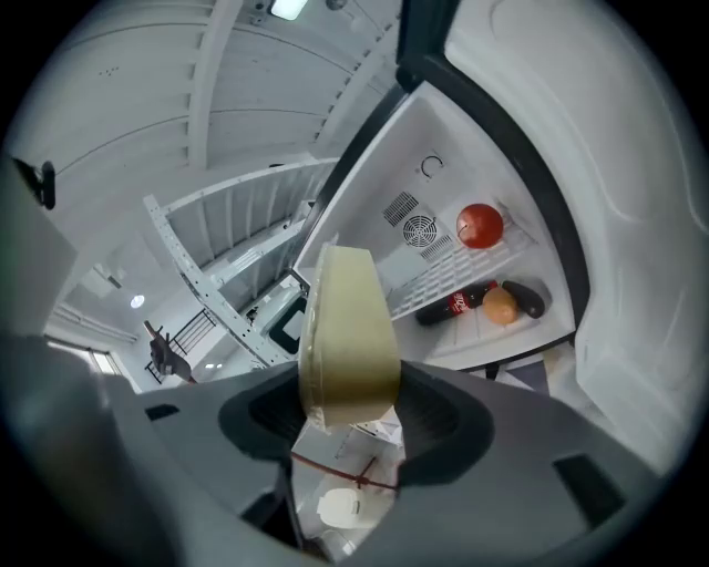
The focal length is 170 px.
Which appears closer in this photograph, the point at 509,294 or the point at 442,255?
the point at 509,294

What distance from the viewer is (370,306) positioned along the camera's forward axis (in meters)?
0.097

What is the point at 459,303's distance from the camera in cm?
38.8

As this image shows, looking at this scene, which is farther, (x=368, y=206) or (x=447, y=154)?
(x=368, y=206)

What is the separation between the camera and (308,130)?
185.4cm

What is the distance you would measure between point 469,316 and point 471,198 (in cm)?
28.7

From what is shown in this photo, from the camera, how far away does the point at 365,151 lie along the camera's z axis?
17.1 cm

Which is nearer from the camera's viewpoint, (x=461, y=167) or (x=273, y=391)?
(x=273, y=391)

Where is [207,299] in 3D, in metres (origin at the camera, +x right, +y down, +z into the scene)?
(-0.471, 0.059, 0.436)

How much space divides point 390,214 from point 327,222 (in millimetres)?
203

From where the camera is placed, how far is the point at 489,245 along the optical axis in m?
0.234

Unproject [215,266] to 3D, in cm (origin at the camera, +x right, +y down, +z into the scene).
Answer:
(-96.6, -10.4, 96.9)

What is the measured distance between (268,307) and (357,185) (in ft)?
2.084

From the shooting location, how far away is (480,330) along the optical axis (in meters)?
0.325

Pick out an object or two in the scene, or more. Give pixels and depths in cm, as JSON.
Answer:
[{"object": "red apple", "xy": [481, 225], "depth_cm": 22.3}, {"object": "orange", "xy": [500, 306], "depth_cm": 27.2}, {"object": "cola bottle", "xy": [454, 303], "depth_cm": 39.7}, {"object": "container", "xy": [348, 331], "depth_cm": 8.2}]

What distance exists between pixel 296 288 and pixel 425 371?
76.6 centimetres

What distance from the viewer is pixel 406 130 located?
6.81 inches

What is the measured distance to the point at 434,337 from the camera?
1.436 feet
